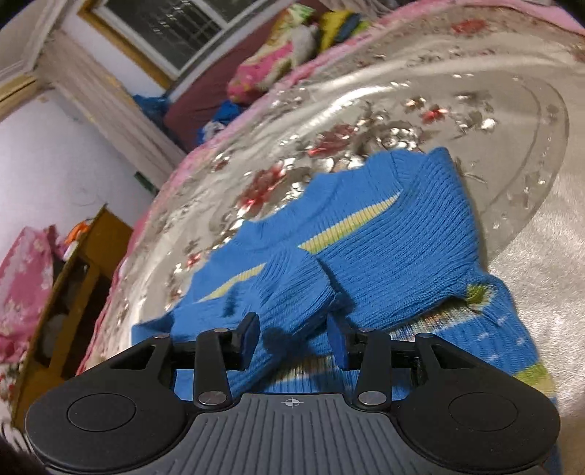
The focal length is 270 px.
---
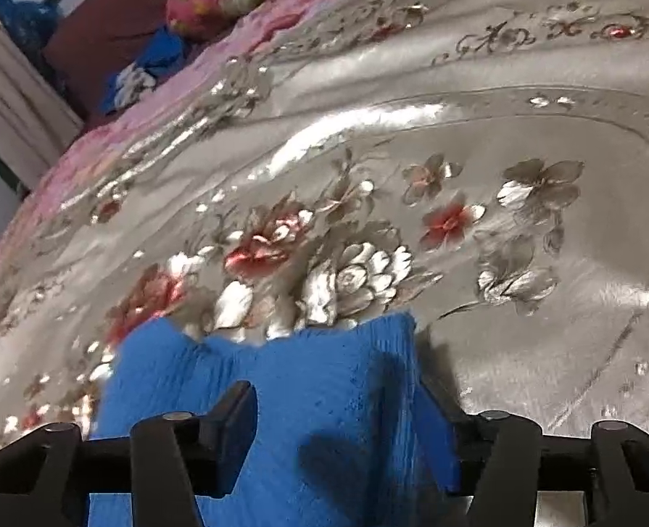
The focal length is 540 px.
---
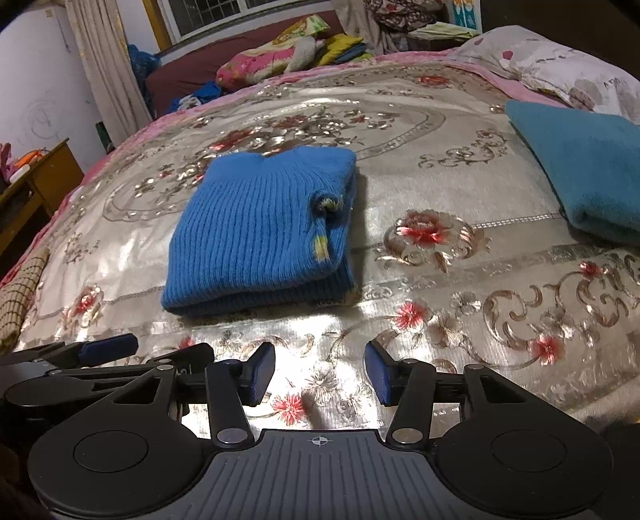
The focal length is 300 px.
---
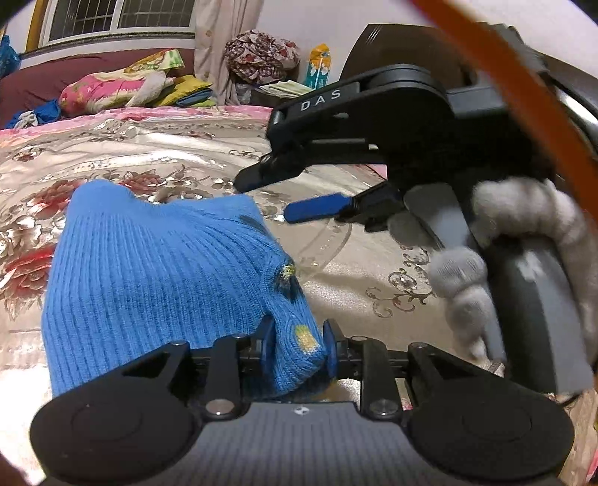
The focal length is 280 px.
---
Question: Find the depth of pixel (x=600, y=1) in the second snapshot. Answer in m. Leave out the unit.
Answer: 0.36

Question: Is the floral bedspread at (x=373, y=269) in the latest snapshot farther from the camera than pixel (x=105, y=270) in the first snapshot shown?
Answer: no

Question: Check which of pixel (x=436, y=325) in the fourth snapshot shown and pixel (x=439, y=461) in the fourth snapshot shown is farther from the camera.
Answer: pixel (x=436, y=325) in the fourth snapshot shown

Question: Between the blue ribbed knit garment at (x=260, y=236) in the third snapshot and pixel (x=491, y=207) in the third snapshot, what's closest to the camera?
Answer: blue ribbed knit garment at (x=260, y=236) in the third snapshot

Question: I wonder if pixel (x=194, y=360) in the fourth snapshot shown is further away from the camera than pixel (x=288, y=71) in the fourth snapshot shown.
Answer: no

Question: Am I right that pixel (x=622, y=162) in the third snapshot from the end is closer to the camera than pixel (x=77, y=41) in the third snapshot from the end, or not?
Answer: yes

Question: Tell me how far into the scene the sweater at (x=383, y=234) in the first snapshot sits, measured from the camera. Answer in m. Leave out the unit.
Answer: 0.18

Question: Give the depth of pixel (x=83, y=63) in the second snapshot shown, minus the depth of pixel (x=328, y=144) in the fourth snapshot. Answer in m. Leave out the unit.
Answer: 1.90

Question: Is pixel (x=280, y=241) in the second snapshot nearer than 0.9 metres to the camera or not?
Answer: yes

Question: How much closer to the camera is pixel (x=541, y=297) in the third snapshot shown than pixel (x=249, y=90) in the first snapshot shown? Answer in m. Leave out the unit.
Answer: 1.24

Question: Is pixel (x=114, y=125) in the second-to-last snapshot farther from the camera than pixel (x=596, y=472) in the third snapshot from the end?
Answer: yes

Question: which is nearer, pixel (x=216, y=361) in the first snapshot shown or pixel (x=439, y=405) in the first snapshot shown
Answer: pixel (x=439, y=405) in the first snapshot shown

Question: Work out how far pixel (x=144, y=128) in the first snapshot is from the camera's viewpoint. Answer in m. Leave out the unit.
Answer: 1.86

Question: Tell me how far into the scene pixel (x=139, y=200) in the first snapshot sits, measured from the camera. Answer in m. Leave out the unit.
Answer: 2.13

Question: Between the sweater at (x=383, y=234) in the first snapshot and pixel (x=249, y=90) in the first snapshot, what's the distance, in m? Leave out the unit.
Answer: 1.60

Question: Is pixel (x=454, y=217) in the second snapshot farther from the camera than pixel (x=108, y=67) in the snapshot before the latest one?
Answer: no

